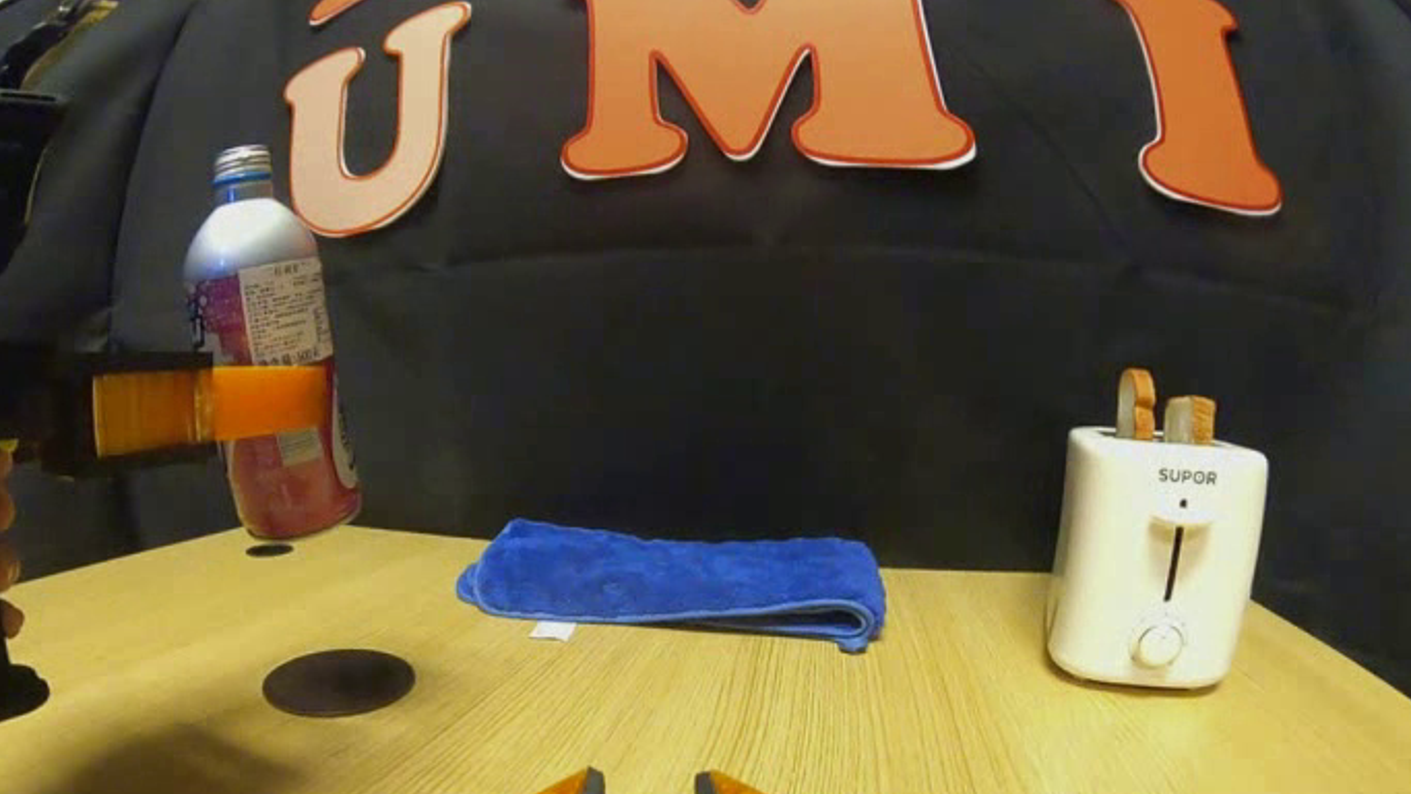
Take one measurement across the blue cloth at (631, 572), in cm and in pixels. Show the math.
Real span ≈ 33.2 cm
Opposite edges: (482, 557), (883, 599)
Span in pixels = √((883 − 482)² + (599 − 557)²) = 403 px
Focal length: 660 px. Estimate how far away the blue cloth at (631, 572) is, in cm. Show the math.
Distance = focal length × real span / span in pixels = 660 × 33.2 / 403 = 54.4 cm
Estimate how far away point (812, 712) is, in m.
0.347
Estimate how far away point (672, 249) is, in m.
0.544
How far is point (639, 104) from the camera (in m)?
0.507
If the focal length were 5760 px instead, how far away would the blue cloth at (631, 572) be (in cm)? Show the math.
Distance = focal length × real span / span in pixels = 5760 × 33.2 / 403 = 474.5 cm
